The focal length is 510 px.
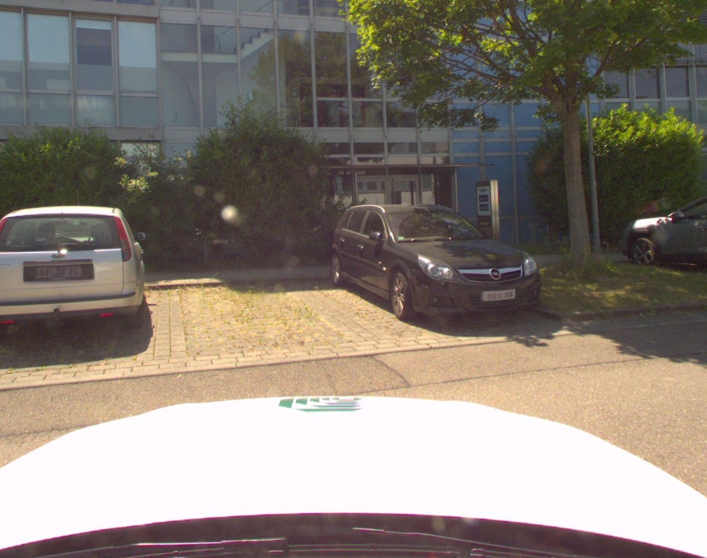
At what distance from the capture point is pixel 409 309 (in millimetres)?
6618

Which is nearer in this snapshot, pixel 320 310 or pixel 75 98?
pixel 320 310

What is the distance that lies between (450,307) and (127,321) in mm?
3906

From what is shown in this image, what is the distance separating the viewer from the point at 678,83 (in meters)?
21.9

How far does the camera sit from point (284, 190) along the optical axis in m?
11.6

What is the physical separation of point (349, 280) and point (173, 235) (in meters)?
4.40

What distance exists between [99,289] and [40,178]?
605cm

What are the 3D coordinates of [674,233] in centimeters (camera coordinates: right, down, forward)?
(644, -98, 1087)

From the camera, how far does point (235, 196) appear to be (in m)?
11.4

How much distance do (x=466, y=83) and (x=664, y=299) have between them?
4.82 m

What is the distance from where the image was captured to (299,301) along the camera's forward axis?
8019mm

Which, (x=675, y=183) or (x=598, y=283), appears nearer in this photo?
(x=598, y=283)

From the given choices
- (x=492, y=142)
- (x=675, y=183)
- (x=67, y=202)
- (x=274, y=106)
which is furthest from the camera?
(x=492, y=142)

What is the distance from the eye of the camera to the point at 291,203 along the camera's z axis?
11.8 meters

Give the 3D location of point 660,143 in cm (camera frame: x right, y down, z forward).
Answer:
(830, -368, 1425)

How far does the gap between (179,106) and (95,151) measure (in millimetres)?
6298

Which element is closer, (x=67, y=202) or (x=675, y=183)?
(x=67, y=202)

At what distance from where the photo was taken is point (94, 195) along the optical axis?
10.2 meters

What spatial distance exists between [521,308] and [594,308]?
1.22 metres

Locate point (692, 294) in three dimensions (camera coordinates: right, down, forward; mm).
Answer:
(4810, 170, 7858)

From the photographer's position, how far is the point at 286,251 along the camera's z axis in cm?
1437

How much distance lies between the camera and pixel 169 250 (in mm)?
10732

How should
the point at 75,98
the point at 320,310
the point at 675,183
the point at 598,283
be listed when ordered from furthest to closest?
the point at 675,183
the point at 75,98
the point at 598,283
the point at 320,310
